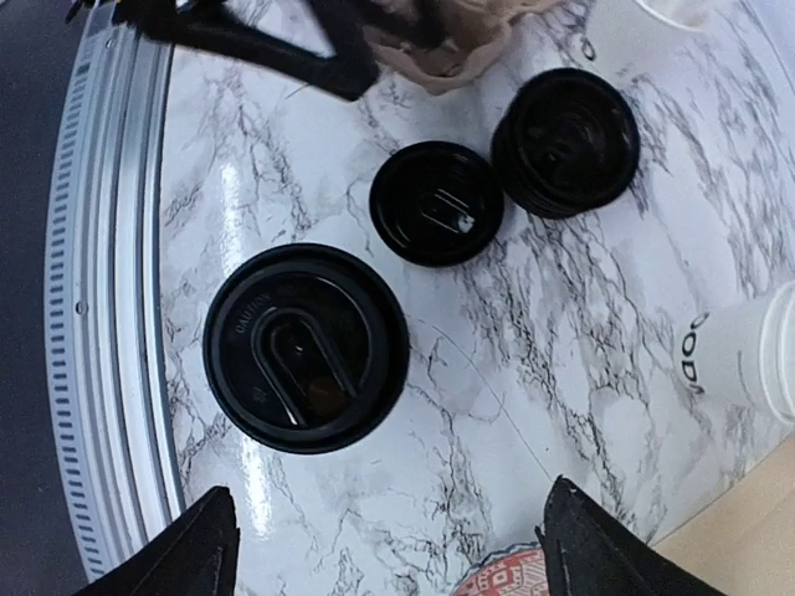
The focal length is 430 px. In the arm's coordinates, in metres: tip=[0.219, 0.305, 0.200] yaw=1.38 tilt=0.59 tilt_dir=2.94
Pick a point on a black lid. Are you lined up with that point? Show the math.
Black lid: at (307, 334)
Where the gripper would land: (389, 410)
Error right in the picture ≈ -0.031 m
Error up in the picture ≈ 0.046 m
Picture right, in the arm's axes = (cos(yaw), sin(yaw)) = (cos(1.38), sin(1.38)) = (0.190, 0.982)
Picture up, in the arm's axes = (-sin(yaw), cos(yaw)) = (-0.982, 0.190)
Move = error right × picture right + error up × picture up = -0.031 × (0.190, 0.982) + 0.046 × (-0.982, 0.190) = (-0.051, -0.022) m
New position = tip + move = (0.219, 0.305) + (-0.051, -0.022) = (0.168, 0.283) m
Length of the move = √((-0.051)² + (-0.022)²) = 0.056 m
Lined up (within 0.02 m)? 0.056 ≥ 0.02, so no
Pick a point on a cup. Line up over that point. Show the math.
Cup: at (630, 37)
Where the gripper would land: (389, 410)
Error right in the picture ≈ 0.182 m
Error up in the picture ≈ 0.256 m
Picture right, in the arm's axes = (cos(yaw), sin(yaw)) = (cos(1.38), sin(1.38)) = (0.190, 0.982)
Picture up, in the arm's axes = (-sin(yaw), cos(yaw)) = (-0.982, 0.190)
Move = error right × picture right + error up × picture up = 0.182 × (0.190, 0.982) + 0.256 × (-0.982, 0.190) = (-0.217, 0.227) m
New position = tip + move = (0.219, 0.305) + (-0.217, 0.227) = (0.002, 0.532) m
Length of the move = √((-0.217)² + 0.227²) = 0.314 m
Lined up before the move (within 0.02 m)? 0.314 ≥ 0.02, so no
